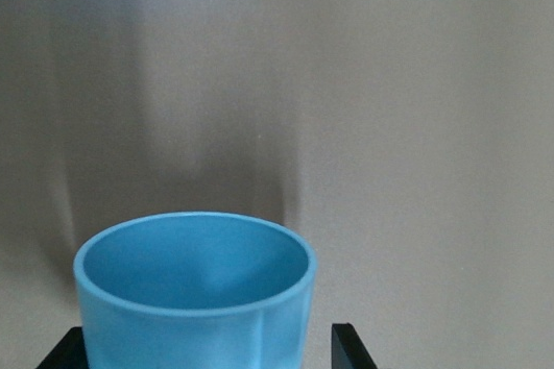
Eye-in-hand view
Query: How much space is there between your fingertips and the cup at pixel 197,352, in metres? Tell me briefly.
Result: Measured at the fingertips, my distance to the cup at pixel 197,352 is 0.060 metres.
